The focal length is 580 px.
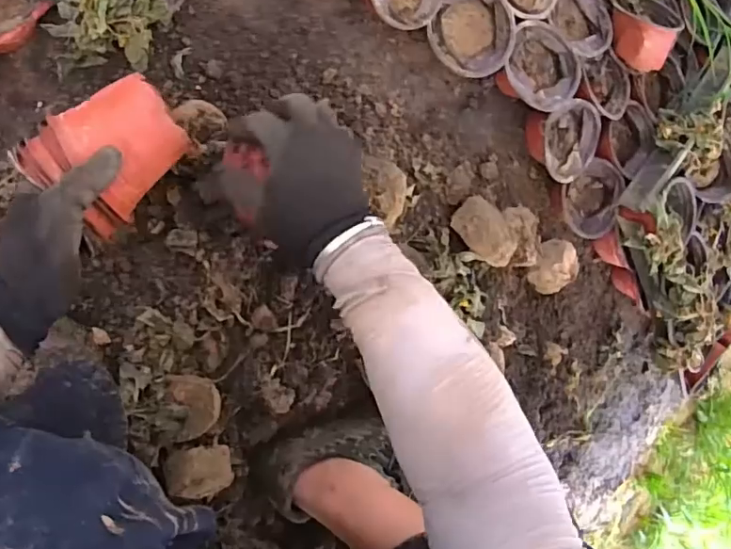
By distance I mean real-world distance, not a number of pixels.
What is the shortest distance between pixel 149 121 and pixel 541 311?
22.29 inches

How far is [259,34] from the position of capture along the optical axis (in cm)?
52.5

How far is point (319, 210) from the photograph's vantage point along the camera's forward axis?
1.330 feet

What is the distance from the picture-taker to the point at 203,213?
0.503m

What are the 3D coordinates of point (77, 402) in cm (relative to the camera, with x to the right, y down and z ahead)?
(-14.7, 6.8, 27.0)

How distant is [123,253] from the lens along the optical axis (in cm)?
48.8

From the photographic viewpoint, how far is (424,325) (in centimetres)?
37.7

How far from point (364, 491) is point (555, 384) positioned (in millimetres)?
308

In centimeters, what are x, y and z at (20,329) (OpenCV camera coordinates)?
(-20.4, 3.4, 30.3)

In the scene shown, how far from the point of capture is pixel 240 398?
56.4cm

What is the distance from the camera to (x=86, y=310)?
1.551 ft

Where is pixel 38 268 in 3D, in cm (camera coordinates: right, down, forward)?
(-18.9, -0.4, 30.1)

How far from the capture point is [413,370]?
0.364 meters

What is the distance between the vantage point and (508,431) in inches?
13.24

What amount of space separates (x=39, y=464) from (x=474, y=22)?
1.921 ft

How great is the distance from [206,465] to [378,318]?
0.287 m
